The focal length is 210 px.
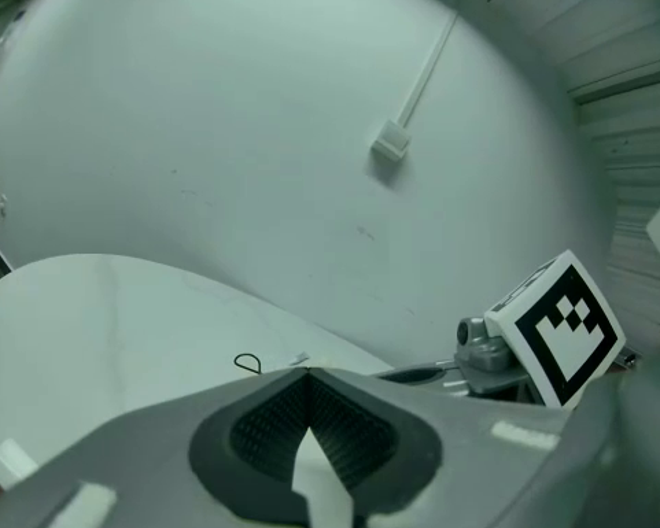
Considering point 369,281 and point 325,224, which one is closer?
point 325,224

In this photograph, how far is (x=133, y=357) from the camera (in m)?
0.180

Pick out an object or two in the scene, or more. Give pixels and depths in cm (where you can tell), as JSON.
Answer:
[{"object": "wire clip", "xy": [250, 362]}, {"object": "white wall", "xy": [276, 103], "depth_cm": 48.0}]

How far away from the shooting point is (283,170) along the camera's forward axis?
52.2cm

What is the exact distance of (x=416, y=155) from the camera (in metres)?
0.569

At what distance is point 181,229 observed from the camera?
0.503 metres

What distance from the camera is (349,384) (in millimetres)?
89

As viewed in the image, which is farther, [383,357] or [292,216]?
[383,357]

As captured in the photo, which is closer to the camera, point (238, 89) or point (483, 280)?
point (238, 89)

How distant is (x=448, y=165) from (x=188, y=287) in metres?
0.808

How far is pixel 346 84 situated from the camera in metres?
0.498

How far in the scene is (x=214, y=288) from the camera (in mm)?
471

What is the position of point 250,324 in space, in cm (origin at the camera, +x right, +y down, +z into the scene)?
(-17.2, 13.3, 42.2)

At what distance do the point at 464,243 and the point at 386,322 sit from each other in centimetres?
37.4

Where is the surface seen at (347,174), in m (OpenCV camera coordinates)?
(0.052, -0.246, 0.551)

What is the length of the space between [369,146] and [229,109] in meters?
0.410

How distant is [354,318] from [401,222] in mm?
322

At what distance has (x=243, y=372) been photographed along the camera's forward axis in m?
0.284
